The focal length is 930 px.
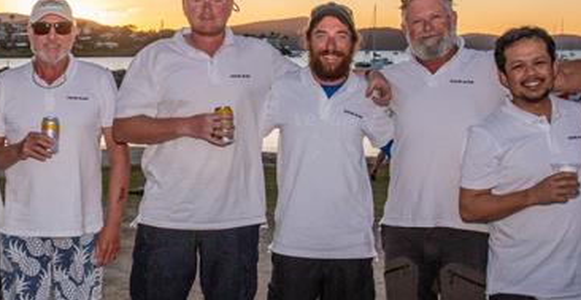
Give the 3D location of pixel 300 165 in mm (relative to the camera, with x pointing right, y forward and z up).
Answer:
(47, 4641, -79)

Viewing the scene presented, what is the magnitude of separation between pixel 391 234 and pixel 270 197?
9.95 metres

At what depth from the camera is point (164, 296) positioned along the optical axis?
4822 mm

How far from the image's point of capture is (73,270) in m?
4.80

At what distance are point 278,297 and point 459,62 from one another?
4.89 feet

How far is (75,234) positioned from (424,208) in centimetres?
177

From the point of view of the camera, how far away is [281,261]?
475cm

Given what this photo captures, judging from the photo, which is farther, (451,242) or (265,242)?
(265,242)

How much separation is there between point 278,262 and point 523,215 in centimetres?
121

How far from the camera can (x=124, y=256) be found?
32.1 ft

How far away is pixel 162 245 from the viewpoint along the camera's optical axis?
188 inches

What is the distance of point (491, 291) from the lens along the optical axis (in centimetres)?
451

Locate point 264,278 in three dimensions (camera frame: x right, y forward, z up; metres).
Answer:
(-0.26, 9.02, -1.24)

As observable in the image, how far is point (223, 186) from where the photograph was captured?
15.6 ft

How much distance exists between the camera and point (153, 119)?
460 centimetres

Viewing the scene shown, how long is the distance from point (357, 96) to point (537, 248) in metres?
1.12

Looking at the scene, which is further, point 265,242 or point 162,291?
point 265,242

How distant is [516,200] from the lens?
13.9 feet

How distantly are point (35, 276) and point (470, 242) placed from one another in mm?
2224

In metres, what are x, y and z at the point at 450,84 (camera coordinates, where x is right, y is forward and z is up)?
(0.78, 4.76, 0.32)

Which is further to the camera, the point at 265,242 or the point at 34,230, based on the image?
the point at 265,242
